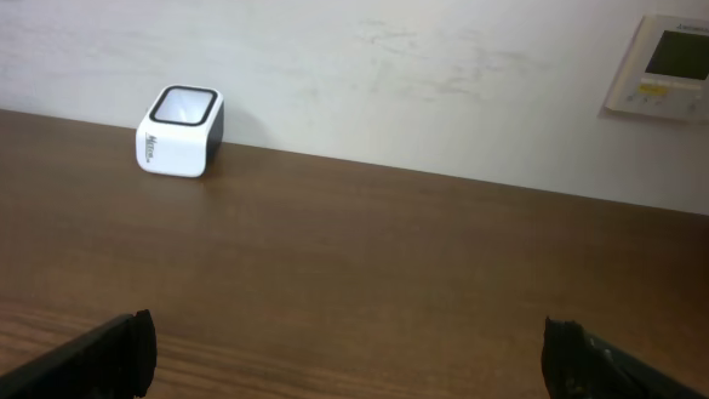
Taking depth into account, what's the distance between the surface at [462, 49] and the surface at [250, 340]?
roughly 463 mm

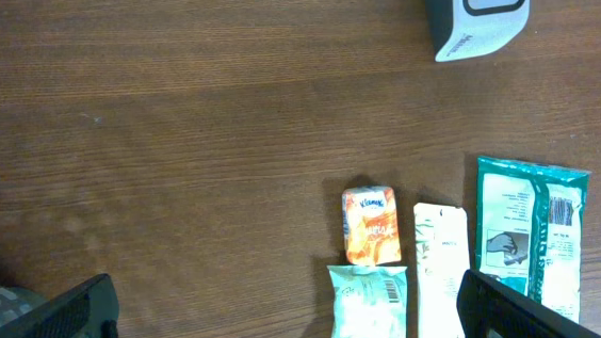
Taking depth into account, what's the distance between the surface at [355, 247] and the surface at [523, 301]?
roughly 275 mm

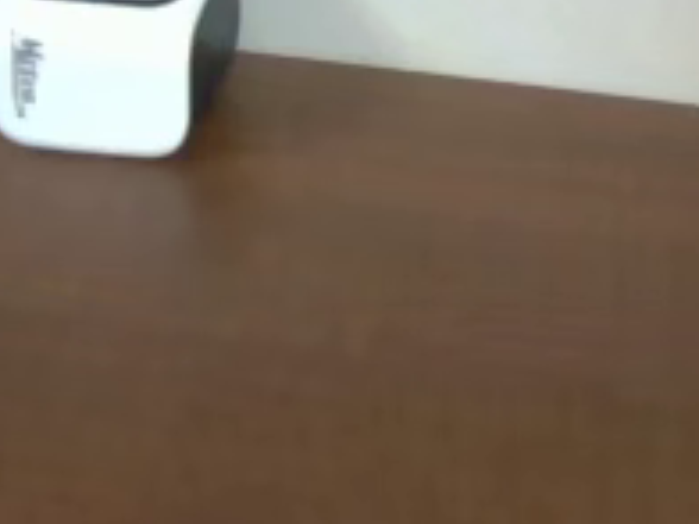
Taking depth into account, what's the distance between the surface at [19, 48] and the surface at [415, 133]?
roughly 179 mm

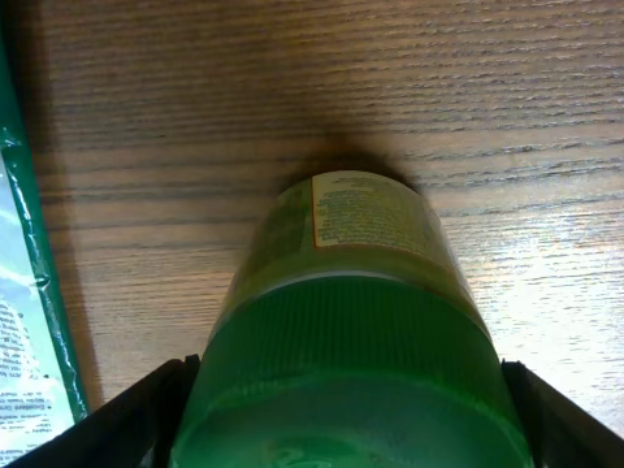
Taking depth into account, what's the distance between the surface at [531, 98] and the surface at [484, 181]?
roughly 28 mm

